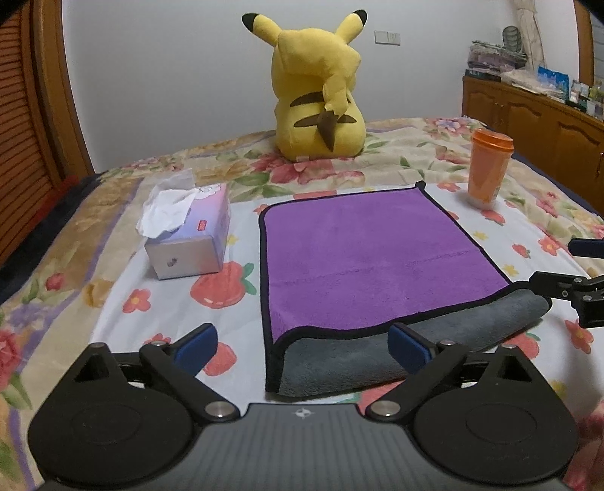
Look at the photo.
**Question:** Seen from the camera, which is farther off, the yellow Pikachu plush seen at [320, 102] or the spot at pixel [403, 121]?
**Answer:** the spot at pixel [403, 121]

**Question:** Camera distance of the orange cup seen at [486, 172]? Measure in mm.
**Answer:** ~379mm

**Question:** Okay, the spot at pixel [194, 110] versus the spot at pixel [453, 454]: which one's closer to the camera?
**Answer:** the spot at pixel [453, 454]

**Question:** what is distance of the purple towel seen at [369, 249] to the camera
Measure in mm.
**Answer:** ~345mm

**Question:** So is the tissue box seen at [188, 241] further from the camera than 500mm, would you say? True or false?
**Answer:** false

